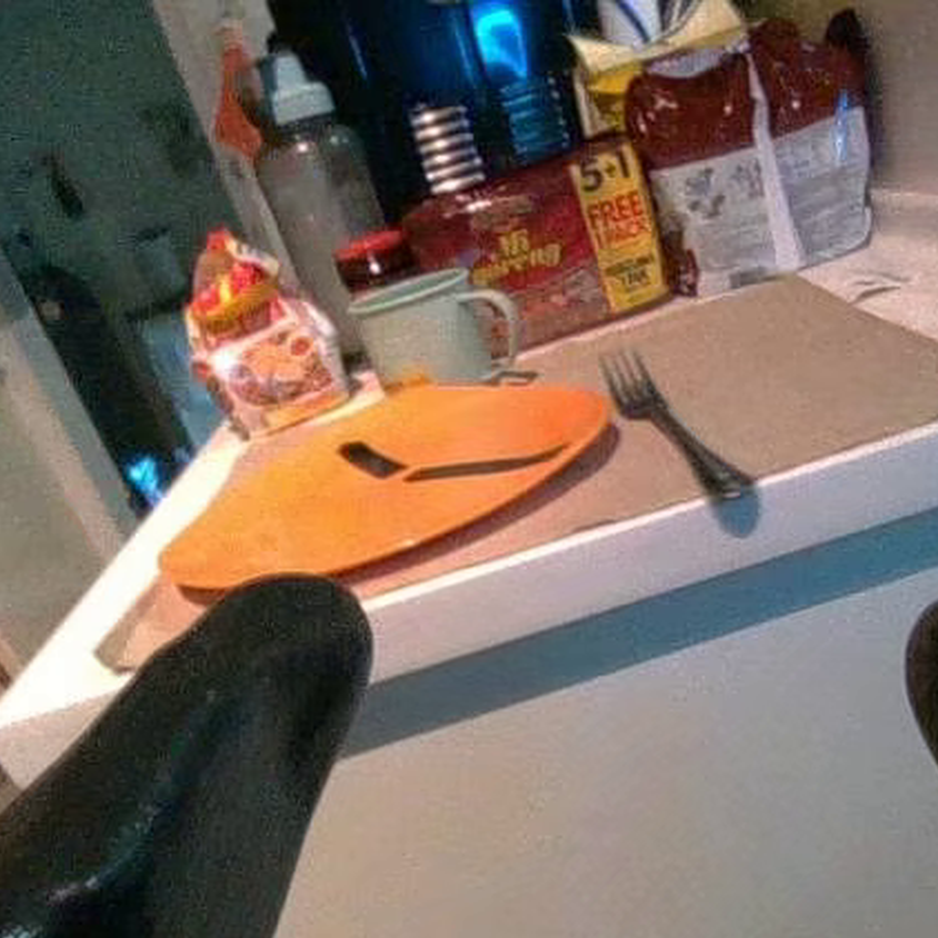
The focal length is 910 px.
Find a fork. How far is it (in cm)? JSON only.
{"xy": [634, 390], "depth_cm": 52.4}
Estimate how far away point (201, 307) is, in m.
0.66
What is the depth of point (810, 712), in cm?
43.3
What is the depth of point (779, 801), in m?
0.45
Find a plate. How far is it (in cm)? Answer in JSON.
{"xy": [307, 512], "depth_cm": 48.2}
